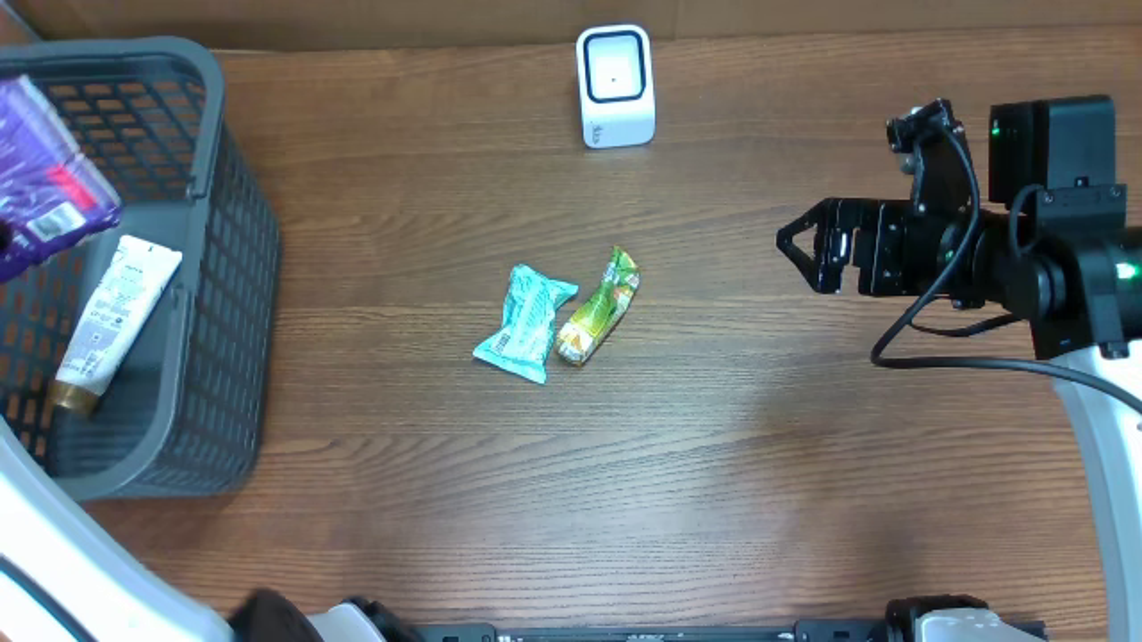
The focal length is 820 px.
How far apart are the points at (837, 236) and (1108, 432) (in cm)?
21.2
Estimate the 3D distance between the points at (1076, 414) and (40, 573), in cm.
51.4
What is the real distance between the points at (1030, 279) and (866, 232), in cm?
14.3
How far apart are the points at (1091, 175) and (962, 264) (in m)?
0.090
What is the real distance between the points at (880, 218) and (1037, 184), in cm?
10.4
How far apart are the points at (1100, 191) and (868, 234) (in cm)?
14.1
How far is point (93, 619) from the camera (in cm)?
37.2
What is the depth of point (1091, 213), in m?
0.456
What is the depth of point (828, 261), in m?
0.563
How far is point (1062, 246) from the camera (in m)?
0.417
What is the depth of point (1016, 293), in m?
0.439
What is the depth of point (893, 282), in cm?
56.6
